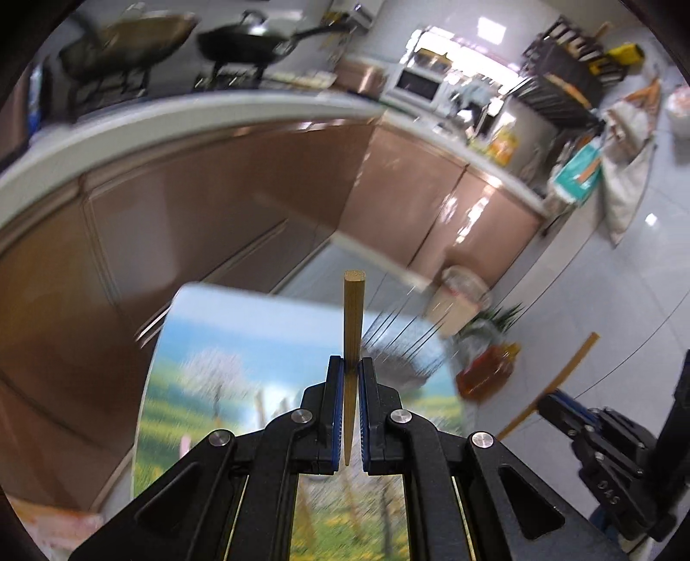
[request] Could you estimate how far the surface at 516,307 is from the camera? In mm, please.
[reply] 1085 mm
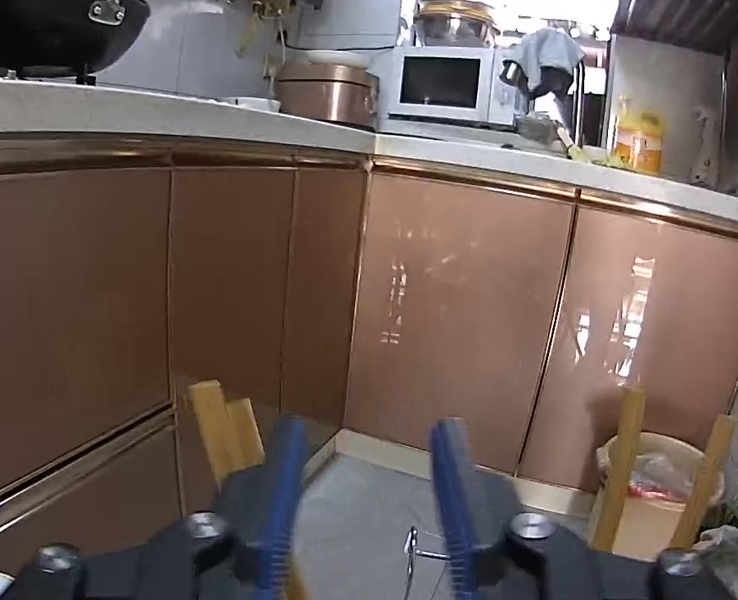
[request] Could you estimate how far the surface at 396,164 is from the camera? In mm, please.
[reply] 1051 mm
